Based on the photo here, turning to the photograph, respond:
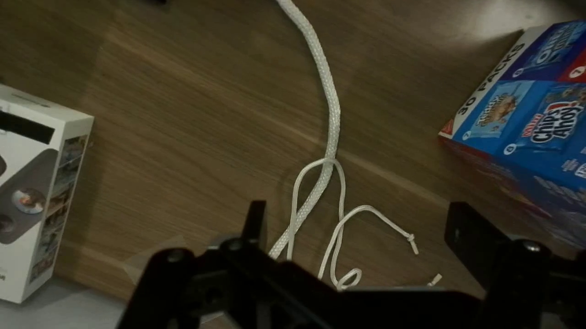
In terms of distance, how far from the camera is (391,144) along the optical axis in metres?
0.430

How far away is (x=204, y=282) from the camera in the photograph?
4.33 inches

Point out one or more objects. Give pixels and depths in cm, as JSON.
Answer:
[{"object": "knot", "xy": [411, 238], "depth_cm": 45.3}]

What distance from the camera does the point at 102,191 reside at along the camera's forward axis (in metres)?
0.429

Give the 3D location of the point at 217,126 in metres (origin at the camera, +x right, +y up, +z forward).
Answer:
(-0.095, 0.049, 0.415)

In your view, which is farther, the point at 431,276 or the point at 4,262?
the point at 431,276

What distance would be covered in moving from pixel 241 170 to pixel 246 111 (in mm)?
75

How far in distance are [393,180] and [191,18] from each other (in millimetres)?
317

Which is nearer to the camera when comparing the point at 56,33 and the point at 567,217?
the point at 567,217

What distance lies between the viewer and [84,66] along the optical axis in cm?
39.3

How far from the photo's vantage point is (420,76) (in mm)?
413

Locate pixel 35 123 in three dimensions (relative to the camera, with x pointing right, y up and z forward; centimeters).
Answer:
(-26.9, 4.5, 34.9)

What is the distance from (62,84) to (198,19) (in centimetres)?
18.0

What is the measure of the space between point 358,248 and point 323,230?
0.185ft

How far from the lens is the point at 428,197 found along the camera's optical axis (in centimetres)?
44.9

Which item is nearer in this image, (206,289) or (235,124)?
(206,289)

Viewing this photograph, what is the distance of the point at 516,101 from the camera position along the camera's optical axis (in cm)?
32.6

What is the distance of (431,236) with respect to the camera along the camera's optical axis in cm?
46.3
